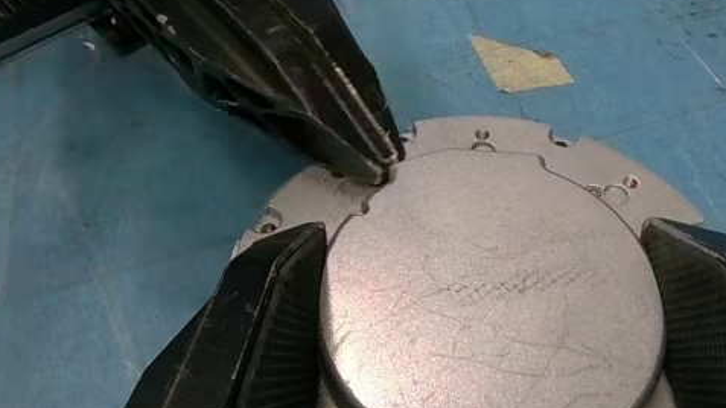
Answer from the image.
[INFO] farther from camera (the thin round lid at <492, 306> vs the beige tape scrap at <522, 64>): The beige tape scrap.
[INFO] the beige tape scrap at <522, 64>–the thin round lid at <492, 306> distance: 12.0 centimeters.
